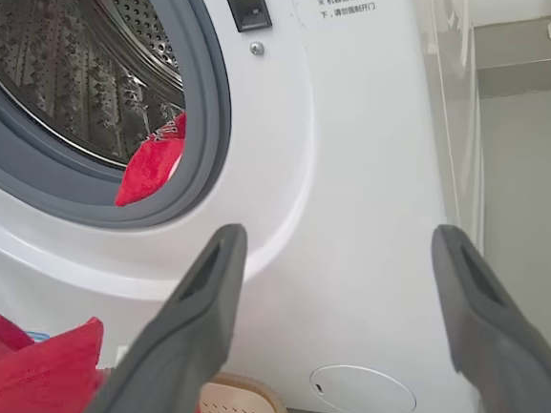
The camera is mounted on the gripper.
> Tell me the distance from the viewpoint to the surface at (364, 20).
0.216 m or so.
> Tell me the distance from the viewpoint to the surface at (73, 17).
0.635 m or so.
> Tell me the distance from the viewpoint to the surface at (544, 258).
0.578 m or so.
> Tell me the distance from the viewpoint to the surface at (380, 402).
0.452 m or so.
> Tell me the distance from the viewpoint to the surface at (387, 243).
0.310 m or so.
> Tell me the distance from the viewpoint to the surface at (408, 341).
0.377 m or so.
